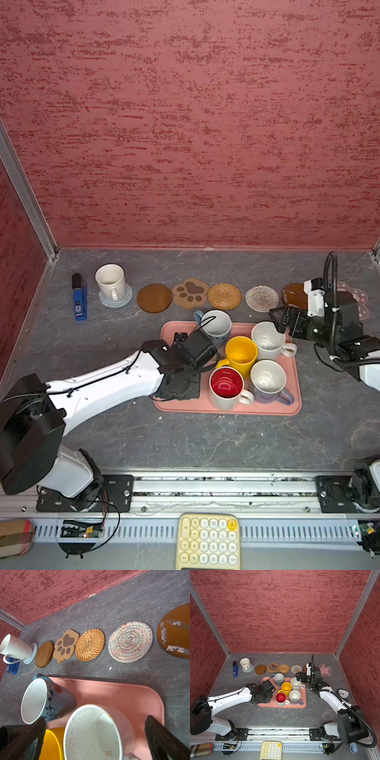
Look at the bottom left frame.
Prompt: How far should the end effector advance along its axis to be level with the speckled cup at (x=92, y=732)?
(1) 1.3 inches
(2) 0.6 inches
(3) 2.7 inches
Response: (3)

Prompt: The speckled cup at (x=92, y=732): does the gripper go up or down in its camera picture to point straight at it?
(1) up
(2) down
Response: (2)

